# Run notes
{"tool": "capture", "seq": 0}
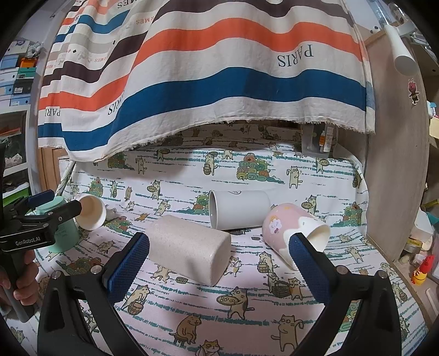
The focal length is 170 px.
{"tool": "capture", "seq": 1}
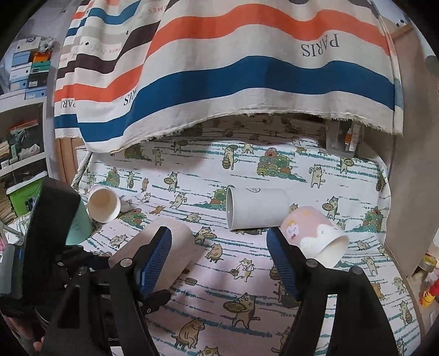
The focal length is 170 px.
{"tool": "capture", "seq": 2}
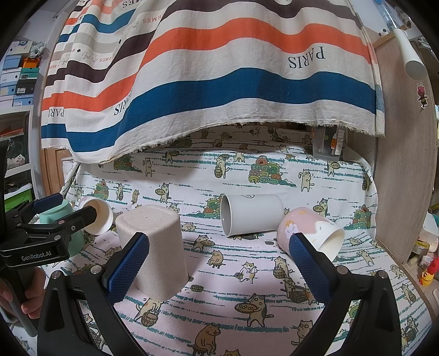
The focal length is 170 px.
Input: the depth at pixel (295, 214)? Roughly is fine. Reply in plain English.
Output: Pixel (295, 214) is at a depth of 24 centimetres.
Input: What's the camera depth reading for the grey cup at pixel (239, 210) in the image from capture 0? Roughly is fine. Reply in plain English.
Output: The depth of the grey cup at pixel (239, 210) in the image from capture 0 is 30 centimetres.
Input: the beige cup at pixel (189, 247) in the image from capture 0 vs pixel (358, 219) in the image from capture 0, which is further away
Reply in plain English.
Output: Of the beige cup at pixel (189, 247) in the image from capture 0 and pixel (358, 219) in the image from capture 0, the one farther from the camera is pixel (358, 219) in the image from capture 0.
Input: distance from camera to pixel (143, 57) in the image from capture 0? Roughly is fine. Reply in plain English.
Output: The z-distance from the camera to pixel (143, 57) in the image from capture 0 is 26 centimetres.
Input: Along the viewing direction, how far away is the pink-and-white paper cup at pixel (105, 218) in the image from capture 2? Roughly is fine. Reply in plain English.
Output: The pink-and-white paper cup at pixel (105, 218) in the image from capture 2 has a depth from the camera of 31 centimetres.
